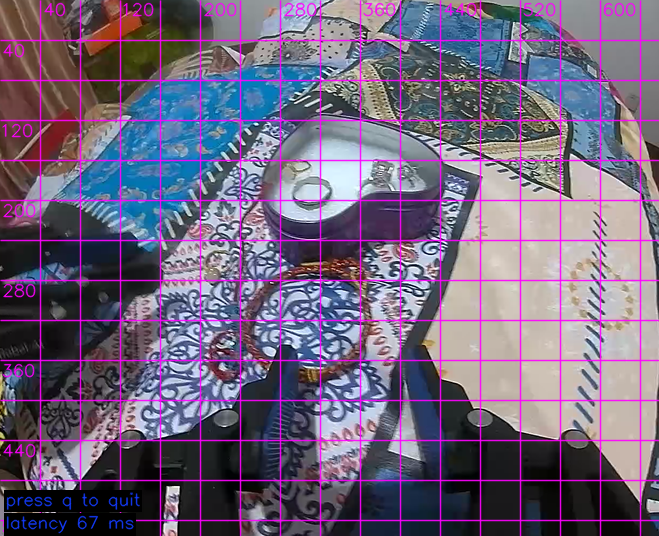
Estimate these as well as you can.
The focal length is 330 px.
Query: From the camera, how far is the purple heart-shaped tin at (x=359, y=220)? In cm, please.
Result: The estimated depth of the purple heart-shaped tin at (x=359, y=220) from the camera is 15.8 cm.
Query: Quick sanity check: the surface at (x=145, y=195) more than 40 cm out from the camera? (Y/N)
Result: N
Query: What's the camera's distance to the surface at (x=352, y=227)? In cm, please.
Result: The photo places the surface at (x=352, y=227) at a depth of 15.9 cm.
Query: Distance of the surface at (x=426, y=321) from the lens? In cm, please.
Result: The distance from the camera to the surface at (x=426, y=321) is 13.6 cm.
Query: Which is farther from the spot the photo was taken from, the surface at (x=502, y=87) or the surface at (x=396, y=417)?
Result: When the surface at (x=502, y=87) and the surface at (x=396, y=417) are compared by camera distance, the farther is the surface at (x=502, y=87).
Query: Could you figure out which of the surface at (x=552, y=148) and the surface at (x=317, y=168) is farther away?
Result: Of the surface at (x=552, y=148) and the surface at (x=317, y=168), the more distant from the viewpoint is the surface at (x=552, y=148).
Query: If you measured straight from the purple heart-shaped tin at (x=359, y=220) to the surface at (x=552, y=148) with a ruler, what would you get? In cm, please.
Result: Between the purple heart-shaped tin at (x=359, y=220) and the surface at (x=552, y=148), the distance is 21.7 cm.
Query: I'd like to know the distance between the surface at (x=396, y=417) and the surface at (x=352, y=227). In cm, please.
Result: In the real scene, the surface at (x=396, y=417) and the surface at (x=352, y=227) are separated by 8.9 cm, point to point.
